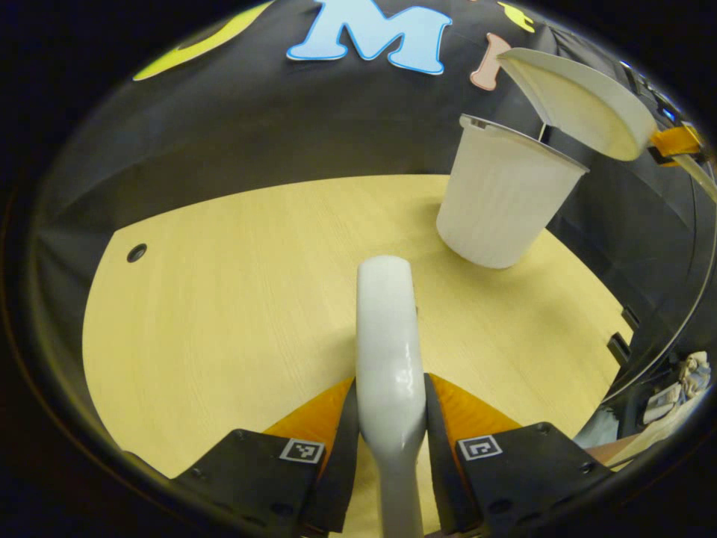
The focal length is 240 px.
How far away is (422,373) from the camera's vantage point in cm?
12.1

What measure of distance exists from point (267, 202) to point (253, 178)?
86 millimetres

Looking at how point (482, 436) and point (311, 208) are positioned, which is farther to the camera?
point (311, 208)

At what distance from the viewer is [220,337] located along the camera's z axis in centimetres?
24.9

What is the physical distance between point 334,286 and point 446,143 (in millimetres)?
541

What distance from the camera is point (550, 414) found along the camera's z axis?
0.18 m

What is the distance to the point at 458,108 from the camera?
1.447 ft

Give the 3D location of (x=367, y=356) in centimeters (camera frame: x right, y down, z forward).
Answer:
(0.4, 5.6, 12.5)

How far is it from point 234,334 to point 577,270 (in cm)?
73.4

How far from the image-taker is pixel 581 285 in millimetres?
380

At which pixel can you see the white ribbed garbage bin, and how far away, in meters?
(500, 202), 0.283 meters

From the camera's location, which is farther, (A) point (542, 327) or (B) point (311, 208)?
(B) point (311, 208)

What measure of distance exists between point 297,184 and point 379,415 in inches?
21.21

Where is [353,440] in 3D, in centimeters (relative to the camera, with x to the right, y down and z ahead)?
(-0.5, 8.1, 7.5)

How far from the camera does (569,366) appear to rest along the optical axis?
0.776 ft

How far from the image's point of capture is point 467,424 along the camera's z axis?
0.08 meters

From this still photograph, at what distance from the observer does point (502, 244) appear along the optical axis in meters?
0.34

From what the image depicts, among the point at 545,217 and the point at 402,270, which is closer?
the point at 402,270
